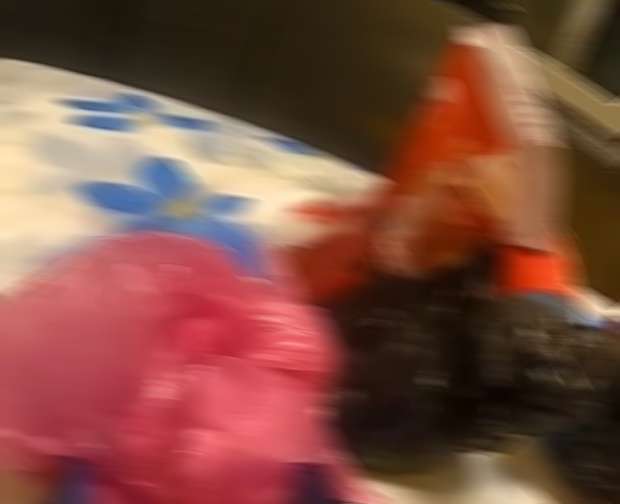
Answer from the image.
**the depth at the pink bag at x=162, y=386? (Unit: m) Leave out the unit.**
0.098

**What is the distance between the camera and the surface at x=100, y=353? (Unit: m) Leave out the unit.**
0.097

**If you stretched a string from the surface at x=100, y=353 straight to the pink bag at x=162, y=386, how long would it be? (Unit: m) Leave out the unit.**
0.013

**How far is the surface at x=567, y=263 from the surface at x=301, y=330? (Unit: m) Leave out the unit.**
0.236

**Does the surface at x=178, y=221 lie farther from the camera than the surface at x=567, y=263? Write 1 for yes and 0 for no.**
0

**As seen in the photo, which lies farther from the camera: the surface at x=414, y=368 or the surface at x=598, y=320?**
surface at x=598, y=320

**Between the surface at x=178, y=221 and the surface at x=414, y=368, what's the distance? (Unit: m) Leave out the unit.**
0.138

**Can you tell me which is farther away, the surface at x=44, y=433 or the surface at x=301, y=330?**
surface at x=301, y=330

